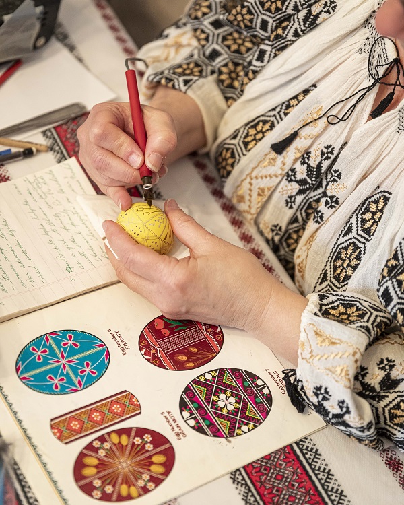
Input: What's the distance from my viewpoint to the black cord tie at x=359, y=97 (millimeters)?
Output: 742
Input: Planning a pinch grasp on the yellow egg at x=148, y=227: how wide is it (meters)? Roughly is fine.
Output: 0.03
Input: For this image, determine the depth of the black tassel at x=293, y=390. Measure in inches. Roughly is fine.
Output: 27
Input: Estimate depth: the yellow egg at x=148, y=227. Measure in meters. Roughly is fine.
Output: 0.71
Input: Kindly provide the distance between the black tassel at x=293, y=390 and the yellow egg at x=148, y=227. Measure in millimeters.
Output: 183
